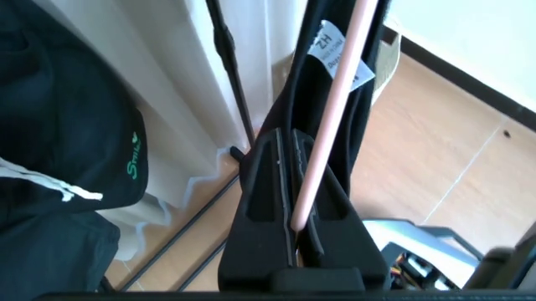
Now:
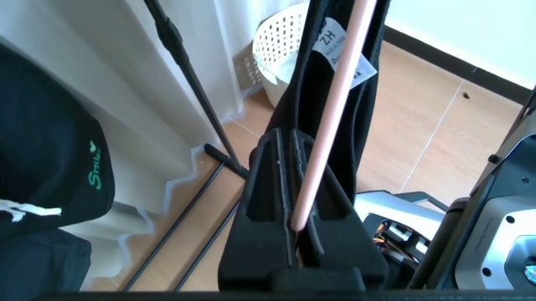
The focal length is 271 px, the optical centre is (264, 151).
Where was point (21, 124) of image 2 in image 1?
[80, 111]
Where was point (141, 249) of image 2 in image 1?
[156, 239]
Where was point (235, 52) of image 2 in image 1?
[275, 61]
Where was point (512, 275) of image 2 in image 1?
out of view
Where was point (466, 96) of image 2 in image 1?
[506, 134]
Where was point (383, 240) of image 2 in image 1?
[400, 271]
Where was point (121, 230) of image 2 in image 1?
[141, 218]
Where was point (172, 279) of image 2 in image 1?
[181, 274]
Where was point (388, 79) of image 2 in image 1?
[425, 107]
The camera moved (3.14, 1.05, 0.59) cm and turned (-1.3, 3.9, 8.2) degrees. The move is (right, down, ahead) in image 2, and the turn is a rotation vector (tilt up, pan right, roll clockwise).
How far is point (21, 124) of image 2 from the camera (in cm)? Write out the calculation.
Match in image 1: (80, 111)
Lens distortion: small
With the camera's turn undone = (80, 111) rotated by (1.3, -3.9, -8.2) degrees = (47, 132)
Shift in x = 47 - 21 = 26 px
Pixels from centre = 47 - 264 = -217 px
Depth = (focal length * move right - pixels from centre * move ahead) / shift = (271 * 3.14 - (-217) * 0.59) / 26 = (850.94 - (-128.03)) / 26 = 978.97 / 26 = 37.7 cm
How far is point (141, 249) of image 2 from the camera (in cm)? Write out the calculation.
Match in image 1: (156, 239)
Lens distortion: small
With the camera's turn undone = (156, 239) rotated by (1.3, -3.9, -8.2) degrees = (149, 251)
Shift in x = 149 - 141 = 8 px, too small to triangulate
Depth by eye: about 113.2 cm
